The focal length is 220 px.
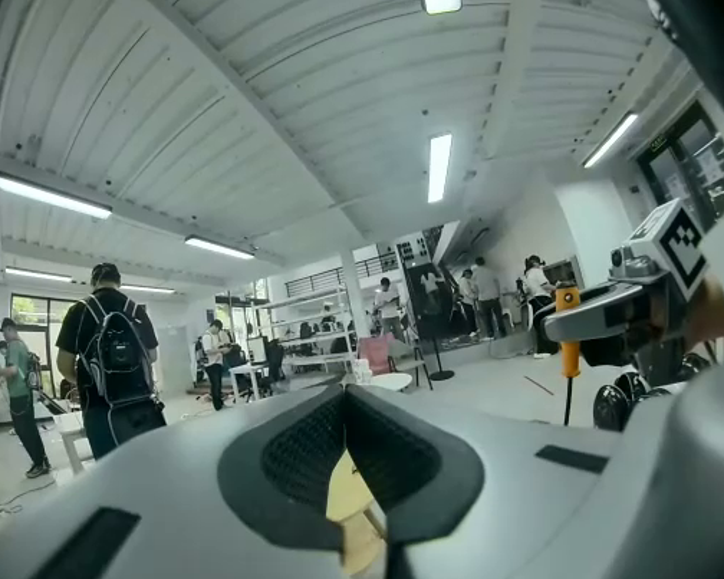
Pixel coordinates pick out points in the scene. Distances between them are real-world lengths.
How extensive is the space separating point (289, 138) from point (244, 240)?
7.724 feet

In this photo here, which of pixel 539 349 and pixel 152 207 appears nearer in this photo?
pixel 152 207

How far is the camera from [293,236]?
12.250ft

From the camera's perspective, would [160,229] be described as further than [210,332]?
No

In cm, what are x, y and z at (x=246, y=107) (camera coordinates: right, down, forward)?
(-76.9, -124.8, 107.2)

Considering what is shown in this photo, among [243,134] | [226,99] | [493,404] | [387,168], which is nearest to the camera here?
[226,99]

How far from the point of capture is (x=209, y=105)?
1.08 metres

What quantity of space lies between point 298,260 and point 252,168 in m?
2.81

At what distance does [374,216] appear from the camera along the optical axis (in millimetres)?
3740

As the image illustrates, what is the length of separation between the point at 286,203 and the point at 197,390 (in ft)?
17.80

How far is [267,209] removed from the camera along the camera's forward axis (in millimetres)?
2723

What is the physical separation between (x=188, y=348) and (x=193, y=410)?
227.3cm

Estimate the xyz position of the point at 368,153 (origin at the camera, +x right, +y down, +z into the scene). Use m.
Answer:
(0.093, -1.509, 2.149)

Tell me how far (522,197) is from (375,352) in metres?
4.31

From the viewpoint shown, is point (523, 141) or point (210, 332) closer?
point (523, 141)

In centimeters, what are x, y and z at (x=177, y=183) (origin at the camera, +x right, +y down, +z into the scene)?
(-195.0, -112.2, 168.2)

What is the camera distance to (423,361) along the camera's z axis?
3022 mm

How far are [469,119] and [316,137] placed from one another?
1.65 metres

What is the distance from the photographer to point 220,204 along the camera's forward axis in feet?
7.51

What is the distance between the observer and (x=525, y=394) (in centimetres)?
208.8

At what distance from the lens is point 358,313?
4.29 meters

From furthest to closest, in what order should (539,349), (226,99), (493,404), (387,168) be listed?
(539,349), (387,168), (493,404), (226,99)

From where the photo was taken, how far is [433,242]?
581.5 centimetres
